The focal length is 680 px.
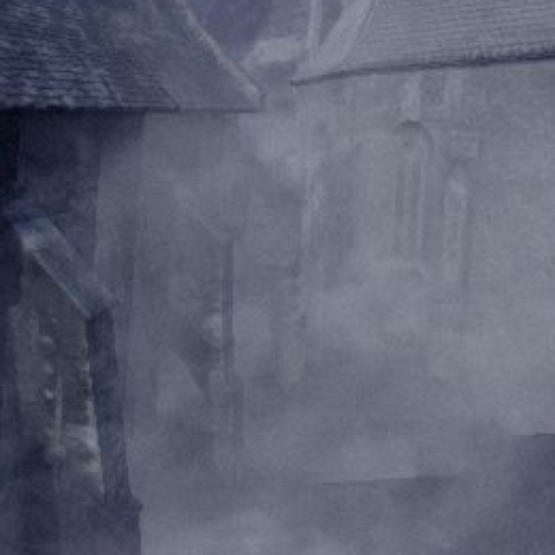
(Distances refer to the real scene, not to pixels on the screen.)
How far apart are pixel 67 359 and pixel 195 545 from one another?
209 inches

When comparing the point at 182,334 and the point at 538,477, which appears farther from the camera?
the point at 538,477

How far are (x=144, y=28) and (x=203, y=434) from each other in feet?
23.6

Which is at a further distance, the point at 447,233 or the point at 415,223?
the point at 415,223

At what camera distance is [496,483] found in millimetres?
13426

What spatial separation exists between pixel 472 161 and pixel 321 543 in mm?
9723

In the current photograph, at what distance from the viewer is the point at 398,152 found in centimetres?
1859

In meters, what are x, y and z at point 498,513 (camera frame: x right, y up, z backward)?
(3.59, -4.04, -12.42)

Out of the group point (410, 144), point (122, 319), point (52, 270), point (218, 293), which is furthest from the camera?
point (410, 144)

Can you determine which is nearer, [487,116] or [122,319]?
[122,319]

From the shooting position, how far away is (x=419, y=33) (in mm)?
17999

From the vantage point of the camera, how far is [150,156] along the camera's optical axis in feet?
35.3

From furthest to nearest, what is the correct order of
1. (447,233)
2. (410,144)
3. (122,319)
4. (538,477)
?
(410,144) > (447,233) > (538,477) > (122,319)

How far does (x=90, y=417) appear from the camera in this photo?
7121 mm

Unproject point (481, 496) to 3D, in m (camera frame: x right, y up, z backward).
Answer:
(3.46, -3.92, -12.95)

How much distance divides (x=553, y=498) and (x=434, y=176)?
819 cm

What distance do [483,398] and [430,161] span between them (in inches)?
231

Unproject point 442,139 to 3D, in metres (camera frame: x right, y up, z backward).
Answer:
(3.73, 3.25, -17.85)

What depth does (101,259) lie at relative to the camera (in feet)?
30.3

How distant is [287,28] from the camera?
24.8m

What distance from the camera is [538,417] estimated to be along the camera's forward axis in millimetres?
16419

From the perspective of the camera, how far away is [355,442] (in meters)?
14.8

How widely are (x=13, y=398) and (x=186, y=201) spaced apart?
4768 mm
